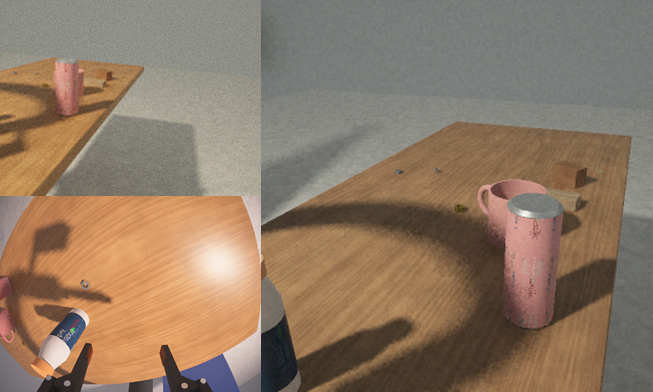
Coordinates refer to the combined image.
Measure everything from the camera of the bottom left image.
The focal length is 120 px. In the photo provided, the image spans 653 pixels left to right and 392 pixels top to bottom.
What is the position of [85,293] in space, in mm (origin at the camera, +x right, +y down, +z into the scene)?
(-74, 0, 190)

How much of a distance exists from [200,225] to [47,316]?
33.9 cm

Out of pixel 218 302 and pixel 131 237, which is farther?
pixel 218 302

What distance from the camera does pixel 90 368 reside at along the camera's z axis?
0.29m

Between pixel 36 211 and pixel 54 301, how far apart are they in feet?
0.60

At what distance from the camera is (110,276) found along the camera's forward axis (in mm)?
173

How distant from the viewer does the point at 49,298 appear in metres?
0.20

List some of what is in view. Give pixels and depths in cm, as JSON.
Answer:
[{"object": "mug", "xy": [7, 325], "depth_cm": 23.4}, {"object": "nut", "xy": [84, 286], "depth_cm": 18.1}, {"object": "bottle", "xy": [60, 342], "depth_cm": 13.1}]

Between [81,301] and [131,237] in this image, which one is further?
[81,301]

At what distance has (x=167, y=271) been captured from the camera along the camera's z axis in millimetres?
161

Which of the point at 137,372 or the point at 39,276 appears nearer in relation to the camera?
the point at 39,276

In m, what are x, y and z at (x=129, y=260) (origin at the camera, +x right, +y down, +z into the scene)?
(-0.001, -0.046, 0.161)

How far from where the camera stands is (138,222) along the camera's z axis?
138mm

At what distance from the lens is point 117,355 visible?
246 mm

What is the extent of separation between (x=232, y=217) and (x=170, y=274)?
5.85 inches

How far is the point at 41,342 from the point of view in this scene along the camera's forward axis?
0.28 m

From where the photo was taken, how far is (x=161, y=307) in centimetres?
18.4

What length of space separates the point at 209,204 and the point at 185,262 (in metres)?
0.10
